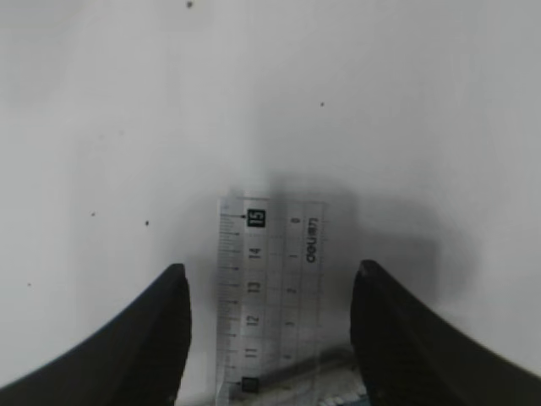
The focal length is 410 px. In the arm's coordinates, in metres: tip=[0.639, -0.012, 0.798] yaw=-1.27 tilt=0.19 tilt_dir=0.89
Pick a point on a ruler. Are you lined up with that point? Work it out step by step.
Ruler: at (271, 279)
Spot straight below the gripper: (269, 270)
Error right in the image: about 0.001 m
Error up in the image: about -0.003 m
Image right, in the arm's axes = (cos(yaw), sin(yaw)) = (cos(-1.27), sin(-1.27)) = (0.296, -0.955)
Image up, in the arm's axes = (-sin(yaw), cos(yaw)) = (0.955, 0.296)
Move = error right * image right + error up * image up = 0.001 * (0.296, -0.955) + (-0.003) * (0.955, 0.296) = (-0.003, -0.002) m
Goal = tip + move = (0.639, -0.012) + (-0.003, -0.002) = (0.636, -0.014) m
Distance to move = sqrt((-0.003)^2 + (-0.002)^2) = 0.004 m
Lined up (within 0.02 m)? 0.004 < 0.02, so yes
